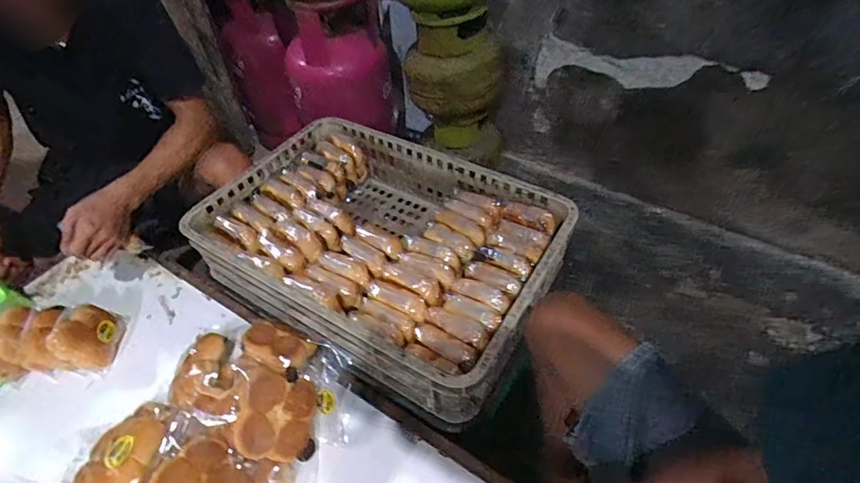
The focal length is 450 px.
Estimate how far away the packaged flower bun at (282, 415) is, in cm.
66.7
